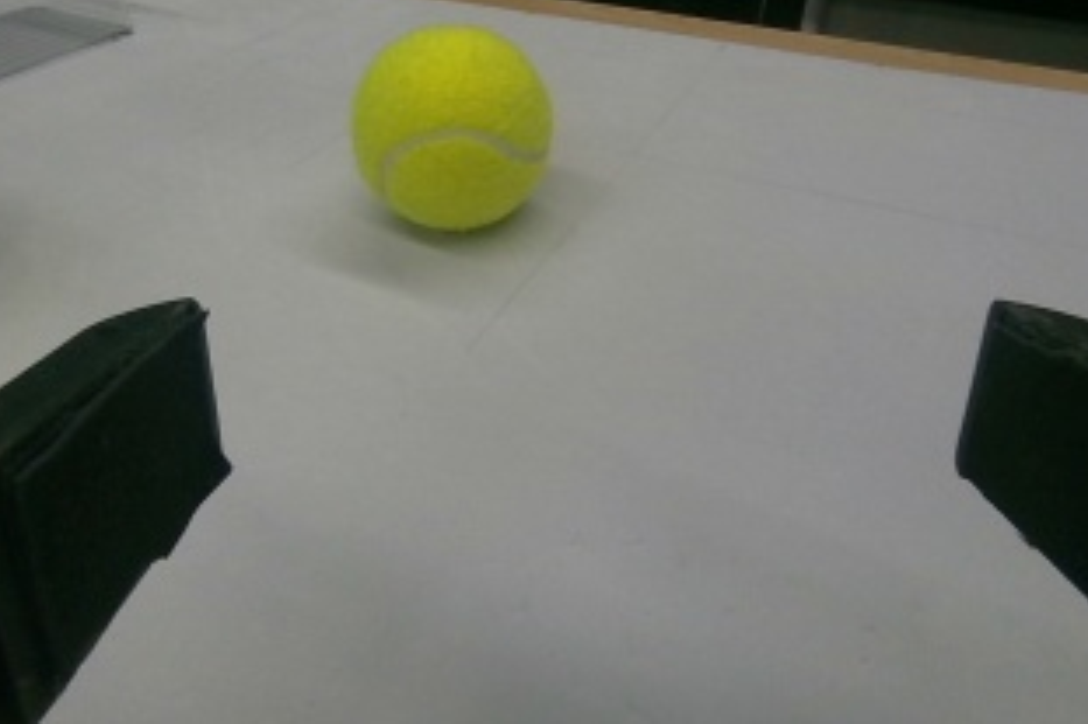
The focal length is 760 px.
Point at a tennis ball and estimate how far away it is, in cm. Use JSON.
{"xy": [449, 127], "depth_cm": 22.3}
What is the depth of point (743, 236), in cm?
26.2
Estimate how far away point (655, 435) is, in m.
0.190
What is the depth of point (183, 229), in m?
0.267
